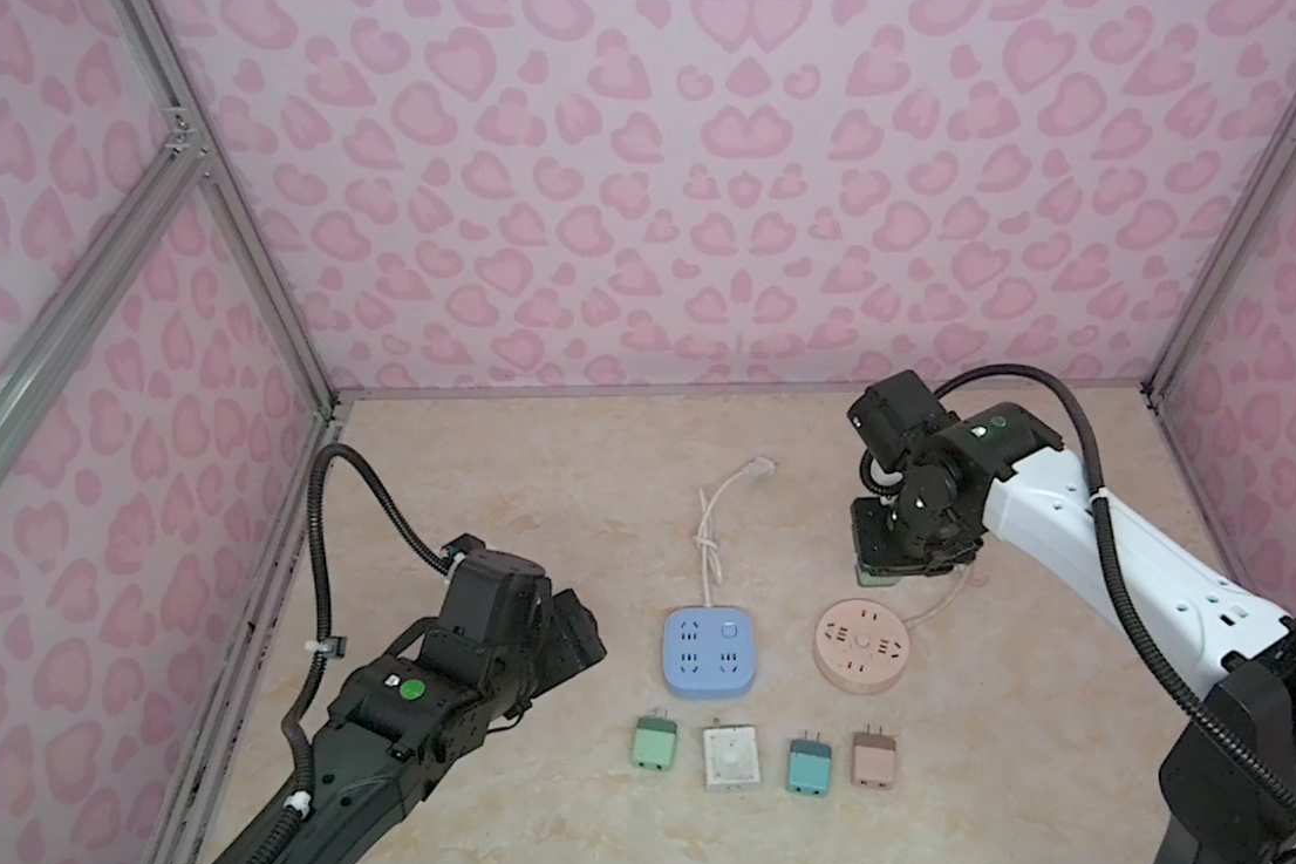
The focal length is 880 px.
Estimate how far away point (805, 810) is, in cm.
86.4
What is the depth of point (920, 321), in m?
1.19
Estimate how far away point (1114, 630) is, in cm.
52.7
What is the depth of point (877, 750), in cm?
88.4
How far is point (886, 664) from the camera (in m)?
0.94
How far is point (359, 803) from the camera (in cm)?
49.8
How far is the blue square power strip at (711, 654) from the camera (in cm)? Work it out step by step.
Actual span ≈ 9.8 cm
Endpoints: (711, 607), (711, 700)
Span in the image = 700 - 607 = 93 px
Depth = focal length * actual span / span in the image = 880 * 9.8 / 93 = 92.7 cm
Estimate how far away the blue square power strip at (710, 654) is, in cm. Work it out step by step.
Actual span ≈ 10.0 cm
Endpoints: (664, 654), (757, 654)
Span in the image = 757 - 664 = 93 px
Depth = focal length * actual span / span in the image = 880 * 10.0 / 93 = 94.6 cm
